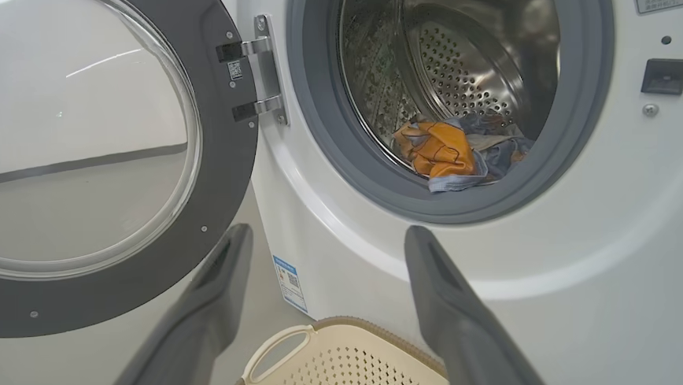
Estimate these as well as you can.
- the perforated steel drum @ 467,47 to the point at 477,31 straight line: 3.2 centimeters
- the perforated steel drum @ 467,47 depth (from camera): 69.9 centimeters
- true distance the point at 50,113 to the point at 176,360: 42.1 centimeters
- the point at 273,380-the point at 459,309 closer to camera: the point at 459,309
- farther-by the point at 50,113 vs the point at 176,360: 30.6 centimeters
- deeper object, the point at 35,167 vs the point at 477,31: the point at 477,31
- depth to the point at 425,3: 71.5 centimeters
